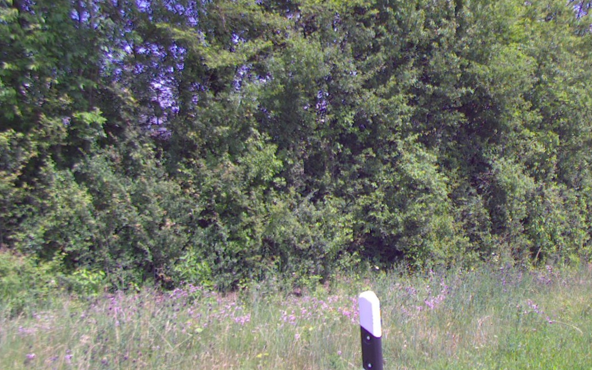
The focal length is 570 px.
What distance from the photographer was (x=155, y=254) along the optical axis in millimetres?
10676

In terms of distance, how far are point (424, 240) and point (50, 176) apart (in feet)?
27.1

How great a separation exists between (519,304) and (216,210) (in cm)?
615

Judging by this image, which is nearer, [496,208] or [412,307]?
[412,307]

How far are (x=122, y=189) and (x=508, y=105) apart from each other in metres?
11.2

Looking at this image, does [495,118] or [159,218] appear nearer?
[159,218]

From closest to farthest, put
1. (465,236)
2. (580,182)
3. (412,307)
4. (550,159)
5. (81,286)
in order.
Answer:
(412,307) < (81,286) < (465,236) < (550,159) < (580,182)

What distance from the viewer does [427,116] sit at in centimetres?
1529

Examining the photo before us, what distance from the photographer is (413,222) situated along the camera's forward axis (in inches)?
561

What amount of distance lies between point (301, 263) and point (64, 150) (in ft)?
16.6

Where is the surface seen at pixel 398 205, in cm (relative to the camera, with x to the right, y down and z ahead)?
(249, 46, 1358)

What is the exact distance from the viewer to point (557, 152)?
702 inches

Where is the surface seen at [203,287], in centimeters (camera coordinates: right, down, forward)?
(-158, 172, 1007)

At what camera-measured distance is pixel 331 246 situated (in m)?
12.4

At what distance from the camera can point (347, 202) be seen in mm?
13864

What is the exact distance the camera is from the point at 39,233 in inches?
392

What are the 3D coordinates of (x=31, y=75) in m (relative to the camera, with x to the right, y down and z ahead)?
(-4.64, -1.86, 10.77)

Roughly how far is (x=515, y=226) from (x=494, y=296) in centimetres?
917

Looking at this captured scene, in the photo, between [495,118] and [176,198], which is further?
[495,118]

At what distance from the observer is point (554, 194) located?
1692 cm

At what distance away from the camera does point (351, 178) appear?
45.7 ft

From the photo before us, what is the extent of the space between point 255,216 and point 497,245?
7.36 metres

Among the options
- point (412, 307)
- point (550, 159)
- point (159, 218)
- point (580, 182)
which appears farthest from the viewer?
point (580, 182)
